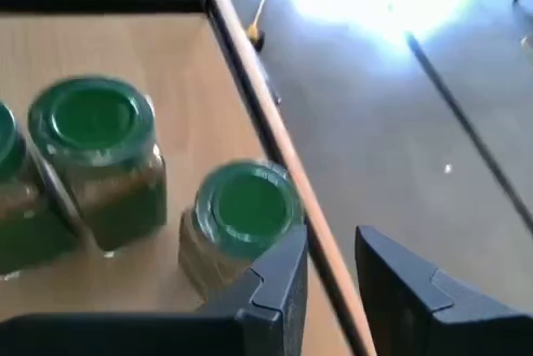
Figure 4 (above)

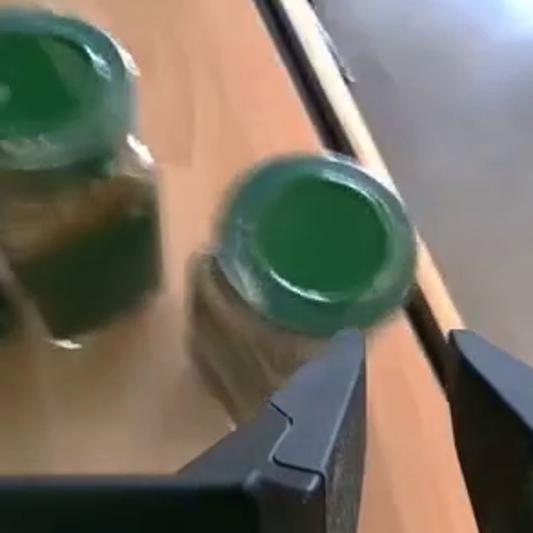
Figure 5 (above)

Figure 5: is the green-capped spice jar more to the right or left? left
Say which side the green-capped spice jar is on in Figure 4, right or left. left
